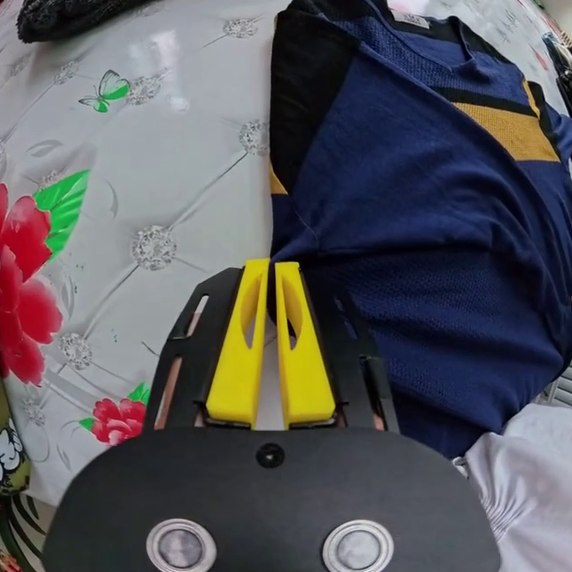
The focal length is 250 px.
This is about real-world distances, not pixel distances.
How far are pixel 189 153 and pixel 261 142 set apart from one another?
0.195 feet

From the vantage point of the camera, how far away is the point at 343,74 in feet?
0.557

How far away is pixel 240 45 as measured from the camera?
16.7 cm

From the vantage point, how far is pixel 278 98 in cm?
17.1

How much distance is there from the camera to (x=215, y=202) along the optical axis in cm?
17.9

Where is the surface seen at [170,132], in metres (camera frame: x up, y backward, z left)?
(0.125, -0.167, 0.095)

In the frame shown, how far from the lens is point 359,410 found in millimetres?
64

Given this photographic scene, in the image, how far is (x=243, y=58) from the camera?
169 millimetres

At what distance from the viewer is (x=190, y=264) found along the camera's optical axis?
0.180 m

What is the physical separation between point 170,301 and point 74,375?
0.126m

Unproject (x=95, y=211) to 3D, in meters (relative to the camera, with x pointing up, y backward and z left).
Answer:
(0.058, -0.161, 0.157)

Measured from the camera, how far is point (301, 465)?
48 millimetres

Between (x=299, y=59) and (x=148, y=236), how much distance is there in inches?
7.79

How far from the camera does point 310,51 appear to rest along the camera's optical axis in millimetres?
158

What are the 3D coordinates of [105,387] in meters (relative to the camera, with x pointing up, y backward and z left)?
(-0.093, -0.175, 0.156)

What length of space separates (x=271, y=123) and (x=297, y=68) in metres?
0.057

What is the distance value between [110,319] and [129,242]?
65 mm

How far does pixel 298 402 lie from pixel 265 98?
224mm
